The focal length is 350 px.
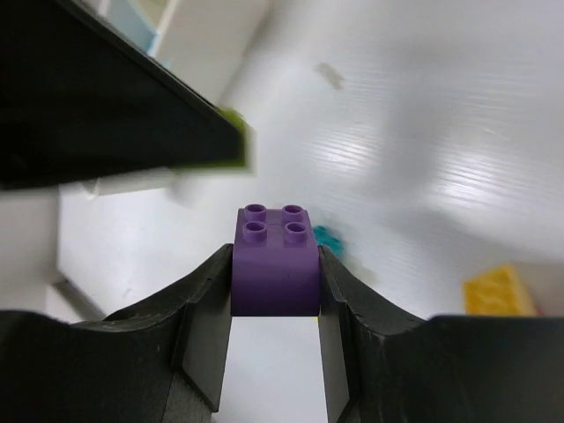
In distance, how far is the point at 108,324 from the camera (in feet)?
0.210

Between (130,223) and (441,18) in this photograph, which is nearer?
(441,18)

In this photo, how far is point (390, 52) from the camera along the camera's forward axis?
0.819 ft

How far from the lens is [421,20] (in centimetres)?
23.5

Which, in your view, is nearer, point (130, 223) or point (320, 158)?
point (320, 158)

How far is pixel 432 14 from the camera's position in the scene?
0.231 metres

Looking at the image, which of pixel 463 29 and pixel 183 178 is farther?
pixel 183 178

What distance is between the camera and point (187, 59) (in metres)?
0.296

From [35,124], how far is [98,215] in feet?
1.637

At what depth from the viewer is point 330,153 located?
0.932 ft

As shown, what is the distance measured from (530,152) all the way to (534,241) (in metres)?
0.052

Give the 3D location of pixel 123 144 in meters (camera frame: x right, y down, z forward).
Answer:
(-0.058, -0.022, 0.120)

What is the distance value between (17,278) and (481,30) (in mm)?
802

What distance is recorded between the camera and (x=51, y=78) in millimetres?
107

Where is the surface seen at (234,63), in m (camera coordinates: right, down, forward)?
(-0.053, -0.141, 0.334)

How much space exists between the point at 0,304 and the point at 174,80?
750mm

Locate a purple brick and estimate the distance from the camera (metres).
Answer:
[275, 280], 0.121 metres

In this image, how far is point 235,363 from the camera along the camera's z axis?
1.202 feet
